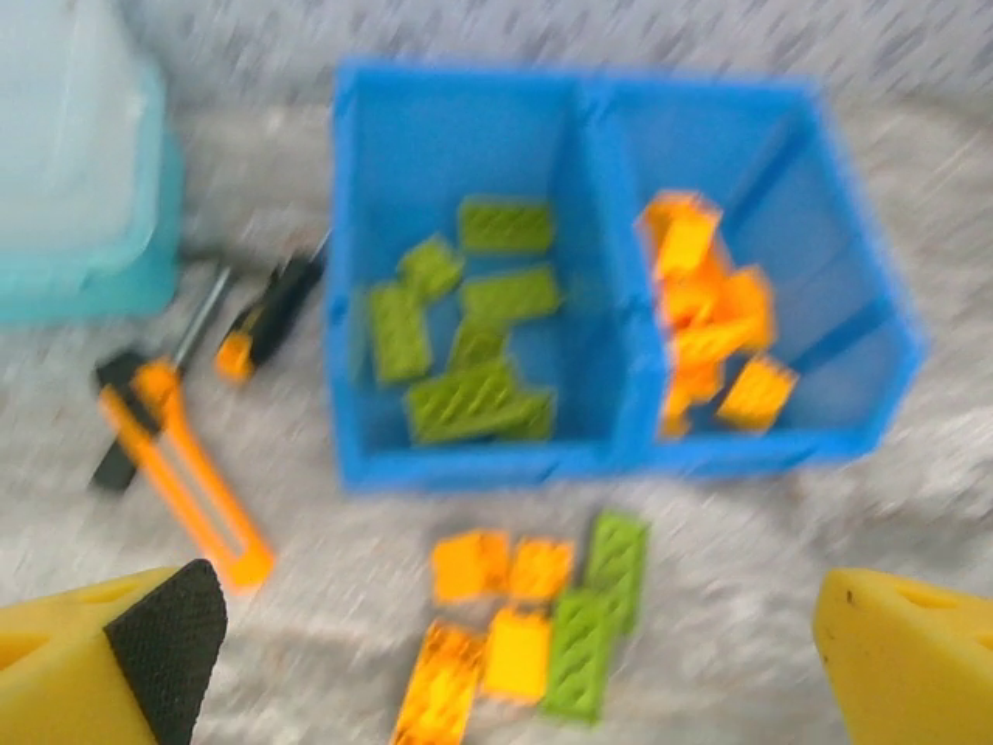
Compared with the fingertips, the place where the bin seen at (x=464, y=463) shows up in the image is higher.
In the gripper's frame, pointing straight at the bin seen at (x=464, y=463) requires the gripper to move down.
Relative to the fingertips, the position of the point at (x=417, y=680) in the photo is lower.
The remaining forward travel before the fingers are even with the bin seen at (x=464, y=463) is 19.6 cm.
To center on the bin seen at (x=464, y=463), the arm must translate left.
